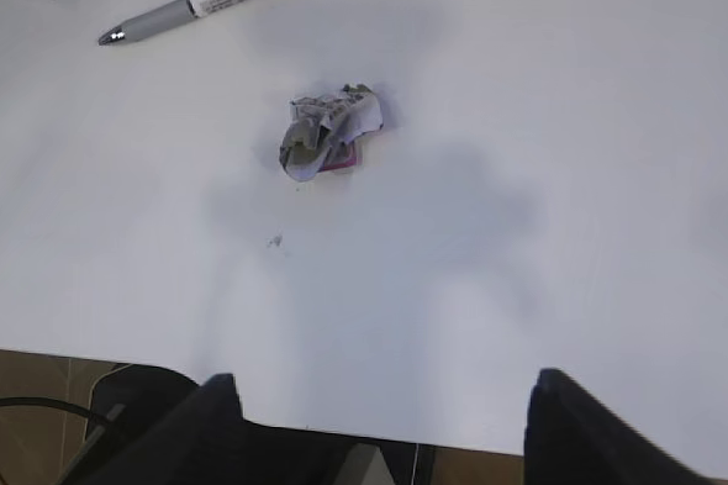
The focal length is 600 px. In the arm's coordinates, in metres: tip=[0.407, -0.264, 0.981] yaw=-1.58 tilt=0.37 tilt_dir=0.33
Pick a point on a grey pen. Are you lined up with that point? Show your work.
Grey pen: pixel (184, 10)
Going straight down, the gripper lands at: (420, 283)
Error right in the image: about -0.124 m
Error up in the image: about 0.142 m
Image right, in the arm's axes = (cos(yaw), sin(yaw)) = (cos(-1.58), sin(-1.58)) = (-0.009, -1.000)
Image up, in the arm's axes = (-sin(yaw), cos(yaw)) = (1.000, -0.009)
Move = error right * image right + error up * image up = -0.124 * (-0.009, -1.000) + 0.142 * (1.000, -0.009) = (0.143, 0.123) m
Goal = tip + move = (0.407, -0.264) + (0.143, 0.123) = (0.550, -0.141) m
Distance to move = sqrt(0.143^2 + 0.123^2) = 0.189 m
Lined up (within 0.02 m)? 0.189 >= 0.02, so no
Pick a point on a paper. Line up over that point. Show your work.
Paper: pixel (330, 121)
Going straight down, the gripper lands at: (420, 283)
Error right in the image: about -0.043 m
Error up in the image: about 0.080 m
Image right, in the arm's axes = (cos(yaw), sin(yaw)) = (cos(-1.58), sin(-1.58)) = (-0.009, -1.000)
Image up, in the arm's axes = (-sin(yaw), cos(yaw)) = (1.000, -0.009)
Move = error right * image right + error up * image up = -0.043 * (-0.009, -1.000) + 0.080 * (1.000, -0.009) = (0.080, 0.042) m
Goal = tip + move = (0.407, -0.264) + (0.080, 0.042) = (0.487, -0.222) m
Distance to move = sqrt(0.080^2 + 0.042^2) = 0.090 m
Lined up to begin with (within 0.02 m)? 0.090 >= 0.02, so no
